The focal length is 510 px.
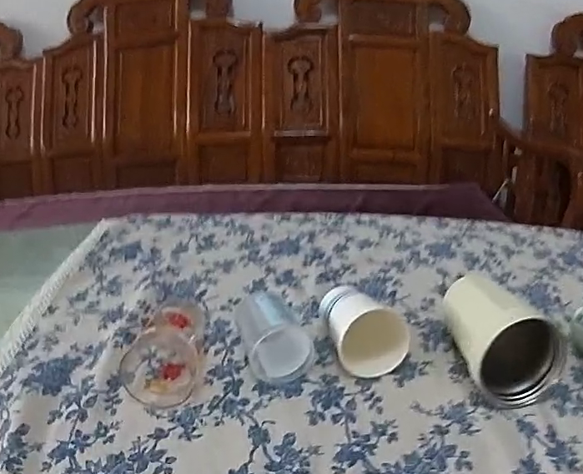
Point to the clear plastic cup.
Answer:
(273, 338)

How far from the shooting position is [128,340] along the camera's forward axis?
0.516 meters

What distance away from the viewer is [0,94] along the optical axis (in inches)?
59.77

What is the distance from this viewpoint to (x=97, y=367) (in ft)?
1.570

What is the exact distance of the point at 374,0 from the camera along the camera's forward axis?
56.88 inches

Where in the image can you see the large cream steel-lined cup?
(505, 340)

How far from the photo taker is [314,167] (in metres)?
1.523

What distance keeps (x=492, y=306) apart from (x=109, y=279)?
0.486 m

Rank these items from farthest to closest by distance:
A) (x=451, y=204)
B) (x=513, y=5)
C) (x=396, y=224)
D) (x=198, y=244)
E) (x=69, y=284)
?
(x=513, y=5)
(x=451, y=204)
(x=396, y=224)
(x=198, y=244)
(x=69, y=284)

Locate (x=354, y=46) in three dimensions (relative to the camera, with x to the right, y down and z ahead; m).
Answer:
(0.186, -0.587, 1.479)

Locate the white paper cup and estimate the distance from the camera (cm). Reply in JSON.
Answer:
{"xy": [367, 334], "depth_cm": 46.0}

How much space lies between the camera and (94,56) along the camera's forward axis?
1495 millimetres

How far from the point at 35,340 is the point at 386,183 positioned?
1.178 m

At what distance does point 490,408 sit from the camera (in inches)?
16.62

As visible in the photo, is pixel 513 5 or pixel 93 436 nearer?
pixel 93 436

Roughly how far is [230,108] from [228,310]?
1.048 m

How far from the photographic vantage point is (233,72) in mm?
1500

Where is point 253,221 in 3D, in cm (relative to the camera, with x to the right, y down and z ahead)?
(-6.2, -2.7, 86.2)

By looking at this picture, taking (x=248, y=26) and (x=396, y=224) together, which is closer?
(x=396, y=224)

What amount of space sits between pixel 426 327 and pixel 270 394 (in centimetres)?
20.7
